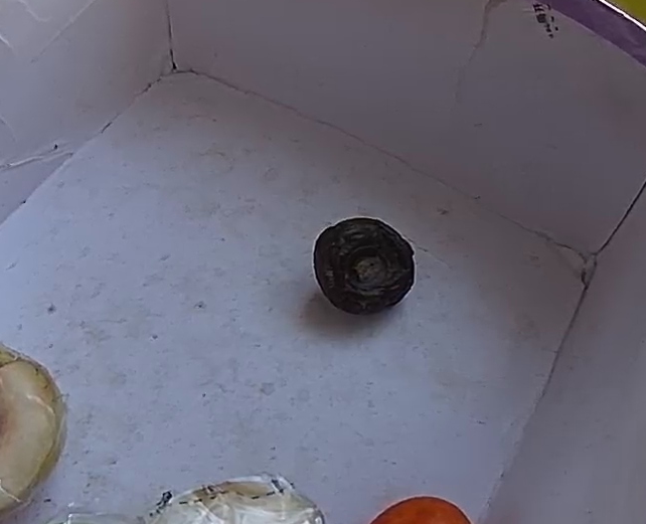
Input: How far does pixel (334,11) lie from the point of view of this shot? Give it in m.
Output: ~0.265 m
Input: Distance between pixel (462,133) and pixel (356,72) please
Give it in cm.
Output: ~5.5 cm
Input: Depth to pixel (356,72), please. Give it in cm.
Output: ~28.2 cm
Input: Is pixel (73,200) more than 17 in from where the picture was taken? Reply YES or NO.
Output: NO
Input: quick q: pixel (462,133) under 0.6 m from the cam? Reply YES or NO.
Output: YES
